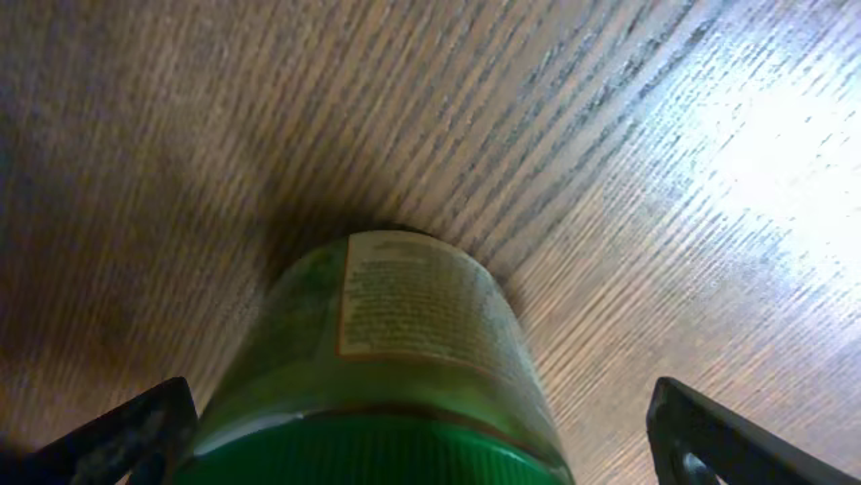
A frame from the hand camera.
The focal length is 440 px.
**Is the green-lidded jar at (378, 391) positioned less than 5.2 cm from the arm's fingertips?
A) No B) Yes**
B)

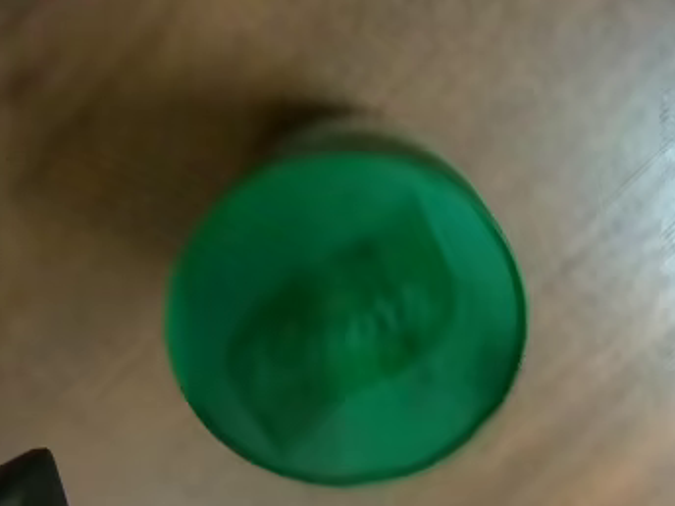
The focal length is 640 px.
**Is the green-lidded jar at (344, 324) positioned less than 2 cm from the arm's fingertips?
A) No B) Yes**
A)

